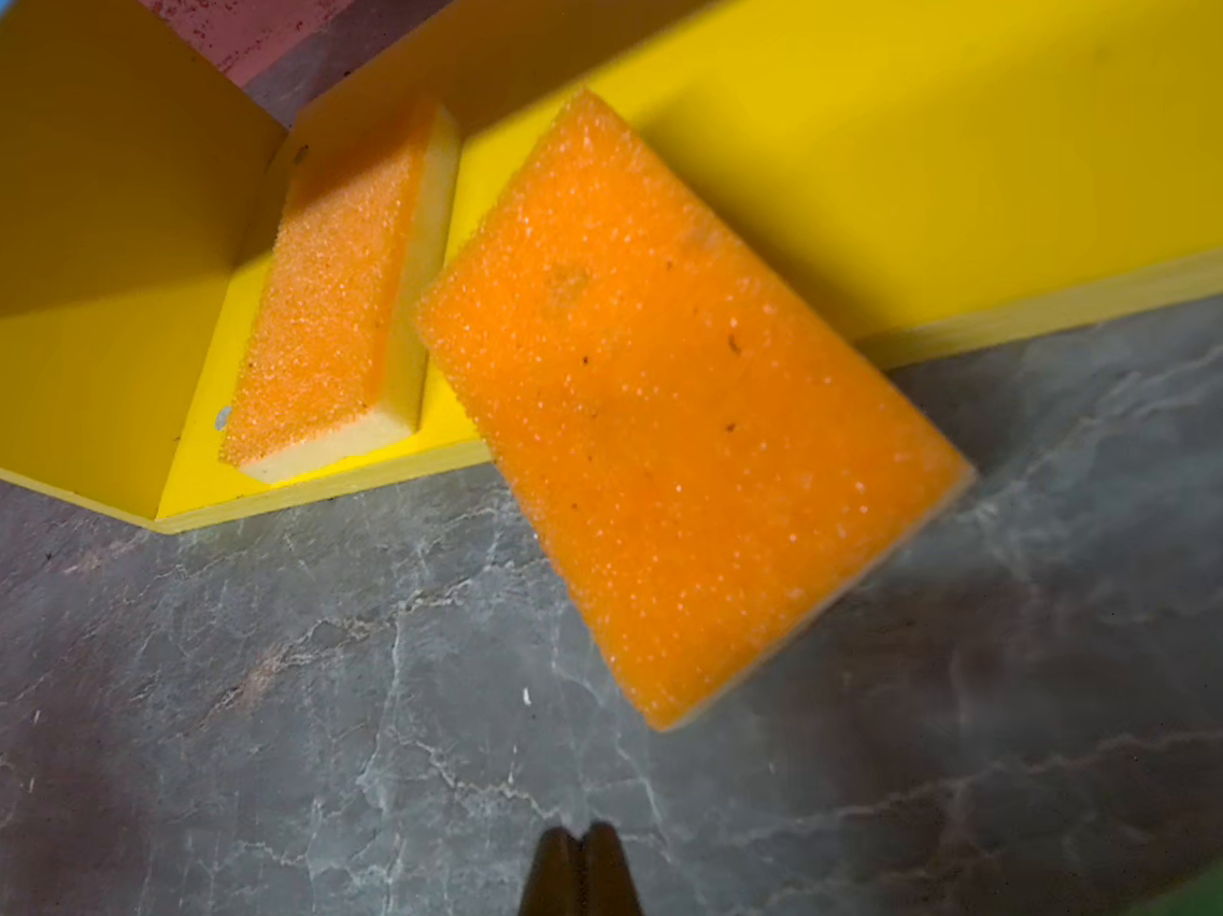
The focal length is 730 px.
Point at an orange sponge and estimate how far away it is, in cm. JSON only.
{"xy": [720, 461], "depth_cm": 13.0}
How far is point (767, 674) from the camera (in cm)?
13.9
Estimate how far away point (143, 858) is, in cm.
23.0
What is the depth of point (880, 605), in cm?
13.2
